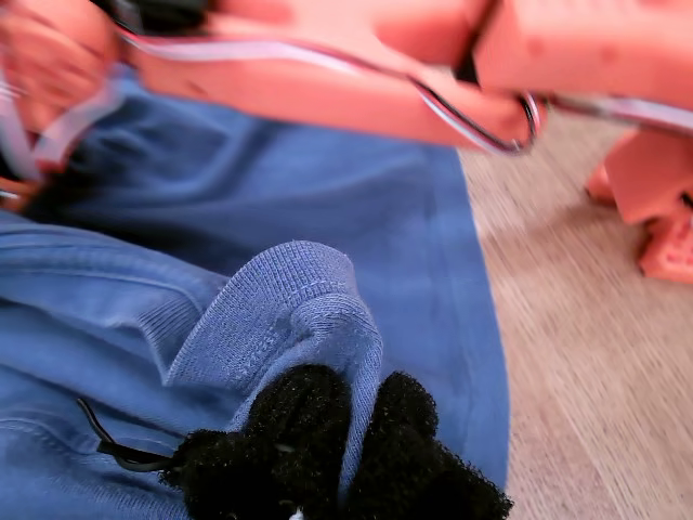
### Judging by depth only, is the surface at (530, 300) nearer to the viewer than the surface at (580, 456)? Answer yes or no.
no

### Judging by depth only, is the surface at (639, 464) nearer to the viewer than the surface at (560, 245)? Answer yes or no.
yes

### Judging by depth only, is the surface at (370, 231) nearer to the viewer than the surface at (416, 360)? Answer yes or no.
no

